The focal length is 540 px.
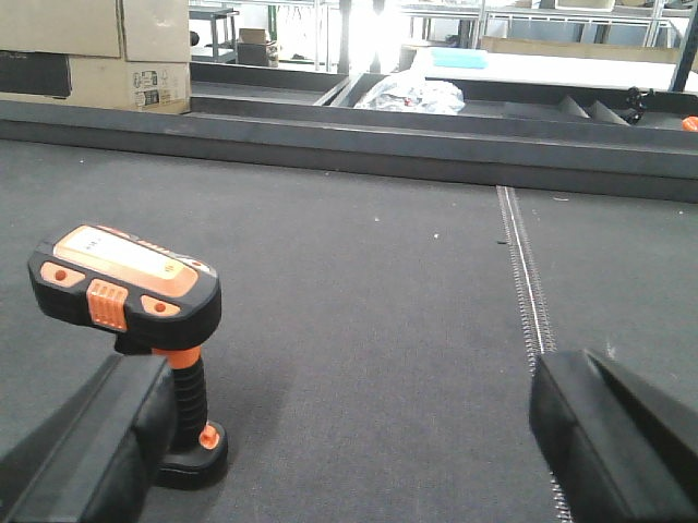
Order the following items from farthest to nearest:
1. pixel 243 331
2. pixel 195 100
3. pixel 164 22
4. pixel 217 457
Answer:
pixel 195 100 → pixel 164 22 → pixel 243 331 → pixel 217 457

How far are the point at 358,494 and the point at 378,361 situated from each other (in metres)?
0.144

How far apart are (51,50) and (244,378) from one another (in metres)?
0.790

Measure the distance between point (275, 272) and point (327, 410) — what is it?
22.9 cm

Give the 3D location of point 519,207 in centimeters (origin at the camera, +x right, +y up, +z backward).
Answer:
(25.7, 5.8, -83.0)

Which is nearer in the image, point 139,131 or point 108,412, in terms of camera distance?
point 108,412

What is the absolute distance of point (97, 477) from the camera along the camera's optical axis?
77mm

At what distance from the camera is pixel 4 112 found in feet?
3.261

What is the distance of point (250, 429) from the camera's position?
43.4 centimetres

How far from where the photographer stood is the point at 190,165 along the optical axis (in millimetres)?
952

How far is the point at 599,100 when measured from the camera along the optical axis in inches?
67.61

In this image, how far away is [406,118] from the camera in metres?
1.133

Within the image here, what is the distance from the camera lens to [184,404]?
0.357m

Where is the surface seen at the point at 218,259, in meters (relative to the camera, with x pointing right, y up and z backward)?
(-0.164, -0.018, -0.671)

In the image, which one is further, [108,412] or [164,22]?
[164,22]

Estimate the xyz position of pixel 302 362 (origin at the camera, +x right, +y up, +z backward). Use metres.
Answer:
(-0.045, -0.110, -0.509)

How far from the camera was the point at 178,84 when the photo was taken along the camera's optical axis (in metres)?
1.158

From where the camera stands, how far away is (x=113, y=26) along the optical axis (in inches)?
36.39

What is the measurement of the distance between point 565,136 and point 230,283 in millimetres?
765

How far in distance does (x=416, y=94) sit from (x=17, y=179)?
104.2 cm

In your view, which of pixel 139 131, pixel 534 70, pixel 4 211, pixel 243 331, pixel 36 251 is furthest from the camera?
pixel 534 70

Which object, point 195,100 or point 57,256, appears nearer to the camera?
point 57,256

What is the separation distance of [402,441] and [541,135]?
0.828m
